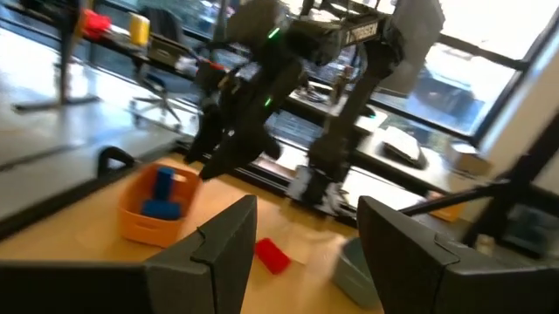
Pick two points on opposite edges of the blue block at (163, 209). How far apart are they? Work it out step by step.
True size: about 6.0 cm
Endpoints: (143, 207), (180, 212)
Size in the image = sqrt((180 - 143)^2 + (212 - 207)^2) = 37 px
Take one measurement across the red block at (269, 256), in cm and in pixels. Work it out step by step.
True size: about 3.5 cm
Endpoints: (263, 263), (278, 248)
Size in the image = sqrt((278 - 263)^2 + (263 - 248)^2) = 21 px
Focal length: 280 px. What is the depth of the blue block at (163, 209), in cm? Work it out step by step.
Distance from the camera = focal length * true size / size in the image = 280 * 6.0 / 37 = 45.4 cm
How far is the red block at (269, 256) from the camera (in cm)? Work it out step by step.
Distance from the camera = focal length * true size / size in the image = 280 * 3.5 / 21 = 46.7 cm
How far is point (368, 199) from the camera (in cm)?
9.8
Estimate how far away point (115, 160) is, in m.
0.569
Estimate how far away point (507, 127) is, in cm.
277.2
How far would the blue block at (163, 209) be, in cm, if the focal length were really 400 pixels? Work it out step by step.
Distance from the camera = focal length * true size / size in the image = 400 * 6.0 / 37 = 64.9 cm
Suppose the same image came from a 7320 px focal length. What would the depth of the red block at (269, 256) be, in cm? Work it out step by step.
Distance from the camera = focal length * true size / size in the image = 7320 * 3.5 / 21 = 1220.0 cm
